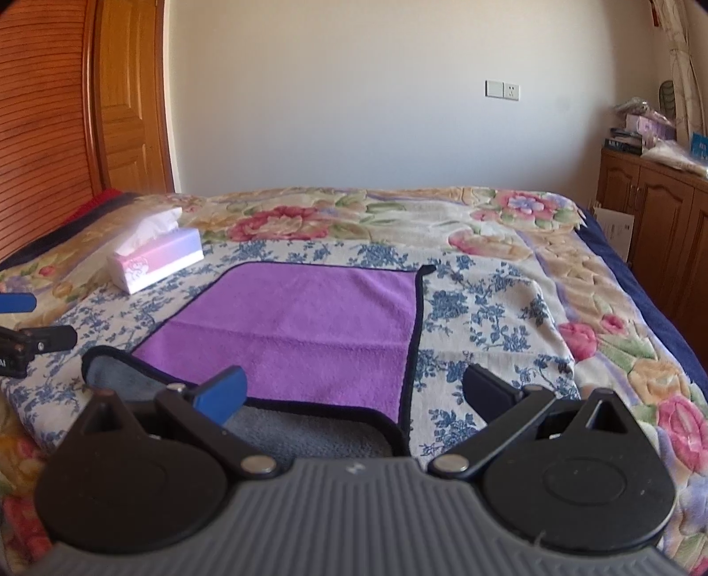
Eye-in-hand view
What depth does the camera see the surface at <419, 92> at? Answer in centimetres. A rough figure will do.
131 centimetres
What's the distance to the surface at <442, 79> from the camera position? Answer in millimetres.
1249 millimetres
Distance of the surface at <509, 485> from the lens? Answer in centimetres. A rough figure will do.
5 centimetres
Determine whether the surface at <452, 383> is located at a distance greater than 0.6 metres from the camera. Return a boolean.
false
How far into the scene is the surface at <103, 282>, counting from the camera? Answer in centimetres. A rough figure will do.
49 centimetres
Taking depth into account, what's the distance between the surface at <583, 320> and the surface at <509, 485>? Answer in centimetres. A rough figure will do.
41 centimetres
